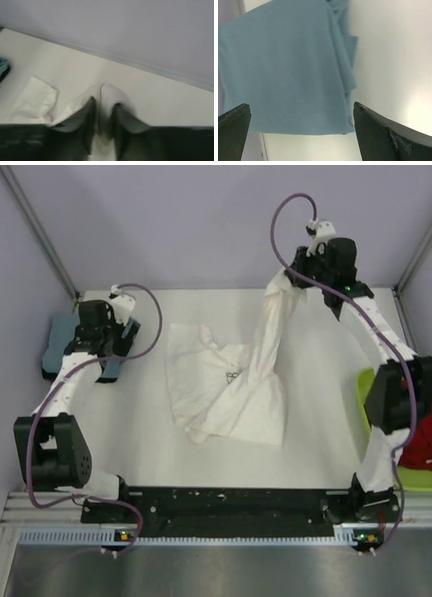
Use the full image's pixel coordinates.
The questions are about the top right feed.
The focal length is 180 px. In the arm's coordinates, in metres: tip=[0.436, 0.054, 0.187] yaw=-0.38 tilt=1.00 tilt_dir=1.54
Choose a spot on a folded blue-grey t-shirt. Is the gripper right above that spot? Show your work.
Folded blue-grey t-shirt: at (283, 61)
Where the gripper would land: (342, 101)
Offset right in the picture ~ -0.094 m
Offset up in the picture ~ 0.064 m
Picture right, in the arm's axes = (cos(yaw), sin(yaw)) = (cos(-0.38), sin(-0.38)) = (0.929, -0.371)
Picture up, in the arm's axes = (-sin(yaw), cos(yaw)) = (0.371, 0.929)
Move = offset right * picture right + offset up * picture up = -0.094 * (0.929, -0.371) + 0.064 * (0.371, 0.929) = (-0.064, 0.094) m
Target = tip + move = (0.436, 0.054) + (-0.064, 0.094) = (0.372, 0.148) m
Length of the move = sqrt((-0.064)**2 + 0.094**2) = 0.114 m
Lined up (within 0.02 m)? 0.114 >= 0.02, so no
